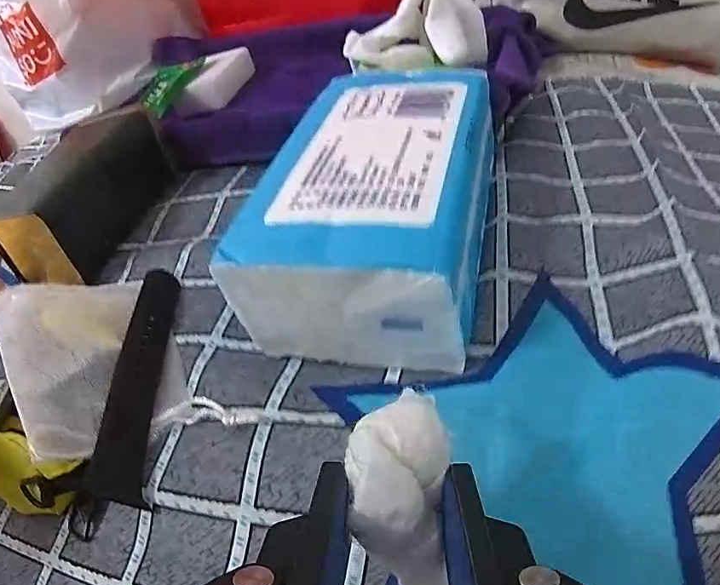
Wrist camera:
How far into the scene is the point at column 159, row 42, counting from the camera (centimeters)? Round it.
48 centimeters
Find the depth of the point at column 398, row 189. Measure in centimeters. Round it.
19 centimeters
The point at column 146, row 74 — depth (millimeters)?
497 millimeters
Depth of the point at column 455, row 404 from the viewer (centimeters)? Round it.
18 centimeters
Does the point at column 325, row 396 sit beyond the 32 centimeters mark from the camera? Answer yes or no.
no
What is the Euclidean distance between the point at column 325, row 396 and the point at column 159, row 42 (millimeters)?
465 millimeters
